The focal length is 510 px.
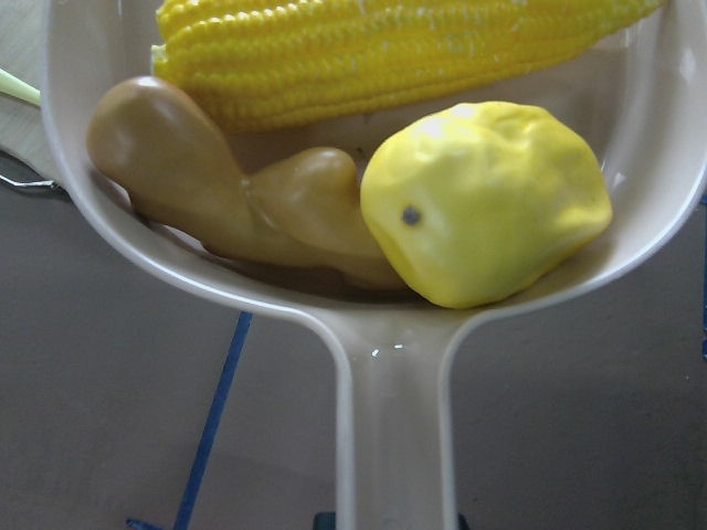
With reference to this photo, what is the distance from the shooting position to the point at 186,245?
191mm

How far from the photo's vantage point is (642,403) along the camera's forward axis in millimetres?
433

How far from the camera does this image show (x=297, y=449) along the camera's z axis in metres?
0.399

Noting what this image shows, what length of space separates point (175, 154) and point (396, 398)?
108 mm

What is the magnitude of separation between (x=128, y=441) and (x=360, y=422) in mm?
317

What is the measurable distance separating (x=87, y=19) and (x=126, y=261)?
0.266 meters

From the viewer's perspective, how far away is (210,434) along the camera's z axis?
397 millimetres

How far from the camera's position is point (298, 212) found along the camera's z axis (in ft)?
0.578

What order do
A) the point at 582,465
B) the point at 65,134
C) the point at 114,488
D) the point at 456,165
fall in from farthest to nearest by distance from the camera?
the point at 582,465 → the point at 114,488 → the point at 65,134 → the point at 456,165

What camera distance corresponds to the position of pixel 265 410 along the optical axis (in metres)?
0.405

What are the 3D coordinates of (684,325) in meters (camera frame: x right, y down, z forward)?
(0.294, 0.051, 0.456)

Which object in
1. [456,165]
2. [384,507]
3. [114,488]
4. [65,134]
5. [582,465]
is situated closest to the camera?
[384,507]

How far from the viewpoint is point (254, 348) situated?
1.373ft

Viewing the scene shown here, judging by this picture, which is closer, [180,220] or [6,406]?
[180,220]

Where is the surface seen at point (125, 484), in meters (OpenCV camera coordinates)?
(-0.170, 0.161, 0.382)

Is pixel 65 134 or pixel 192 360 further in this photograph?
pixel 192 360

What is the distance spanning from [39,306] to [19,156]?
13.2cm

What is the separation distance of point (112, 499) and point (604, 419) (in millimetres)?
392

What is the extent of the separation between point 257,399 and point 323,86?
0.278 metres

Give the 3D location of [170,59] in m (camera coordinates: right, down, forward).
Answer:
(-0.069, -0.078, 0.192)

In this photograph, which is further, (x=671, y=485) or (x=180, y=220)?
(x=671, y=485)

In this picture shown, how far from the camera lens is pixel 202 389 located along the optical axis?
1.332ft

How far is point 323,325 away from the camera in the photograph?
6.06 inches
